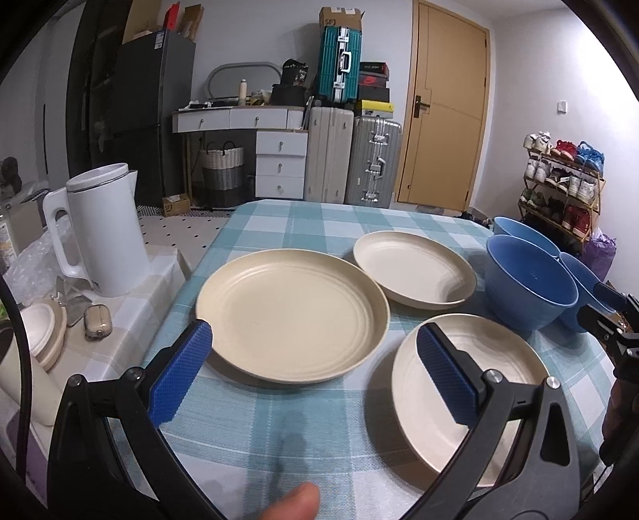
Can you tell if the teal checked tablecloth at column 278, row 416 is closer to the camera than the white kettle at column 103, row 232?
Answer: Yes.
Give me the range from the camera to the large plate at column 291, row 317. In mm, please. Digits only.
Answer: 300
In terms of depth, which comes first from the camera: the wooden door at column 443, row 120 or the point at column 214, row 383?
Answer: point at column 214, row 383
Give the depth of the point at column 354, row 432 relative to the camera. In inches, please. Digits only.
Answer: 6.9
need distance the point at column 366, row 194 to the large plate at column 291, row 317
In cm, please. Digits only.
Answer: 190.7
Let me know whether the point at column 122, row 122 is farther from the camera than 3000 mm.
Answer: No.
